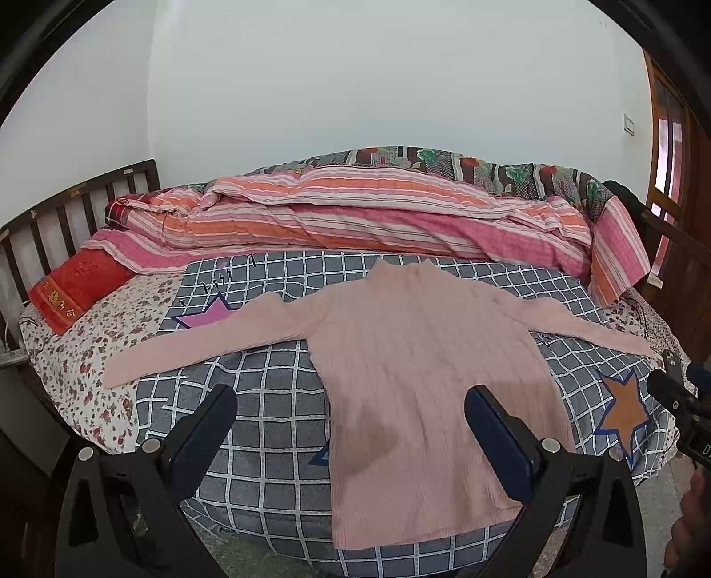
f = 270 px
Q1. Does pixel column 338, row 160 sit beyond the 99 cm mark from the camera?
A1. no

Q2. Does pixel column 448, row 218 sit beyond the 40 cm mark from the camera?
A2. yes

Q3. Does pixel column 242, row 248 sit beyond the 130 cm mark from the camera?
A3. no

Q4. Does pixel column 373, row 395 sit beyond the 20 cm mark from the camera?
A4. yes

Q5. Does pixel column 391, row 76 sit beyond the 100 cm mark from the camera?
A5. no

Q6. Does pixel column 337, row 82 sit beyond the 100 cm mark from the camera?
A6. no

